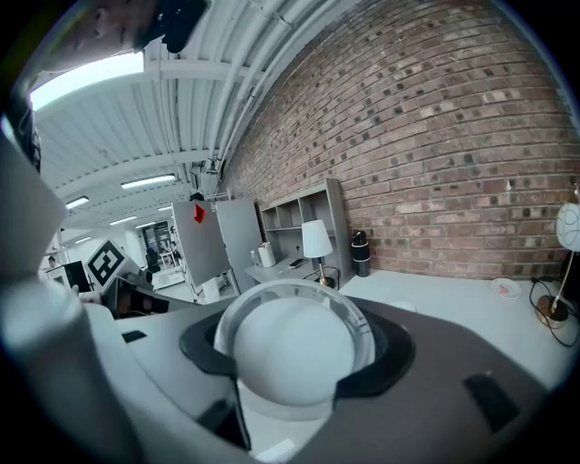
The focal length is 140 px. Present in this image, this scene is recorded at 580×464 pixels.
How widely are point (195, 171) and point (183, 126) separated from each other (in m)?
1.681

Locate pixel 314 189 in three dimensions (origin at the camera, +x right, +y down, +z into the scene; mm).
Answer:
(137, -251, 824)

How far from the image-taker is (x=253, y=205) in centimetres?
182.3

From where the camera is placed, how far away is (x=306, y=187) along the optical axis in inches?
41.39

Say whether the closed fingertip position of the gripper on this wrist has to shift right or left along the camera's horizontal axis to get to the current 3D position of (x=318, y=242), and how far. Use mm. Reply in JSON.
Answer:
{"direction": "right", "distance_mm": 140}

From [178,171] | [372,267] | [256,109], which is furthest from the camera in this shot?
[178,171]

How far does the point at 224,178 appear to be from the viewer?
328.5 cm

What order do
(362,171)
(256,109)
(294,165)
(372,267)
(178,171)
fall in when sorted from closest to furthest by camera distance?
(362,171) < (372,267) < (294,165) < (256,109) < (178,171)

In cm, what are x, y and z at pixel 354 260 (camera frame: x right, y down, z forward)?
(34.9, 16.8, 71.2)

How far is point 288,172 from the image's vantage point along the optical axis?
3.885 ft

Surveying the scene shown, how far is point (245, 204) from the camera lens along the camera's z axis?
175.7 centimetres

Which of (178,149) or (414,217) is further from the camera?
(178,149)

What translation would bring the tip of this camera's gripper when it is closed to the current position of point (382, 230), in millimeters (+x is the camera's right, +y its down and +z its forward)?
(501, -51, 558)

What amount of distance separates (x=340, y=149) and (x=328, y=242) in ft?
1.874

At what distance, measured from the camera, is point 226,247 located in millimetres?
1591

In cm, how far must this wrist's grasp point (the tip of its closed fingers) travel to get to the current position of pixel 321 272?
68.5

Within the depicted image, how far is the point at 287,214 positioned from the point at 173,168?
11.205 ft

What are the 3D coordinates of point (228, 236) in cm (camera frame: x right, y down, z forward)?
(-78.2, 8.4, 161.1)

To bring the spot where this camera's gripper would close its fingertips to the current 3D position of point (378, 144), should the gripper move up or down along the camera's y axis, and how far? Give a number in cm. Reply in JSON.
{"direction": "up", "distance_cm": 48.9}

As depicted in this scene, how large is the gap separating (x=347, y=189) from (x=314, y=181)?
0.908 feet

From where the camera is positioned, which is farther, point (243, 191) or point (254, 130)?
point (243, 191)

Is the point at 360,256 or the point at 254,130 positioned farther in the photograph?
the point at 254,130

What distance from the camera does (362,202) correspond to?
723 millimetres

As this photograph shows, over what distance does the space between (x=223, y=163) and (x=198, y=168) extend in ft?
2.371

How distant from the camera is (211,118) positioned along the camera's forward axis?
1.626m

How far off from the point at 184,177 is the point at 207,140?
73.09 inches

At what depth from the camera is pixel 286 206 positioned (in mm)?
1241
